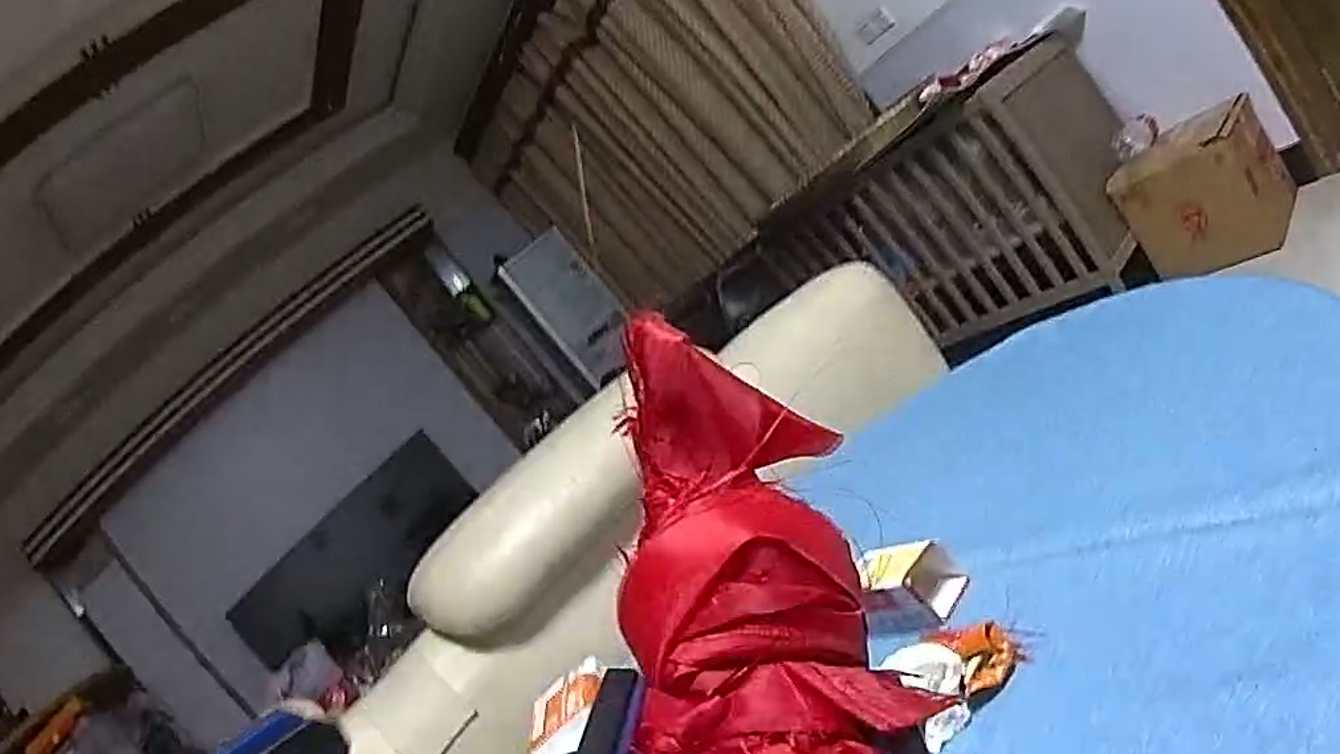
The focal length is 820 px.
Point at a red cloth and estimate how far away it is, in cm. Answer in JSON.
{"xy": [738, 604], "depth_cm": 11.8}
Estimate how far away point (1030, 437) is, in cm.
69.5
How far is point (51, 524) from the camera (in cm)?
328.4
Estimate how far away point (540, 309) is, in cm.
477.3
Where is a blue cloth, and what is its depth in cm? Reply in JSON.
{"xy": [1209, 490], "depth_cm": 45.2}
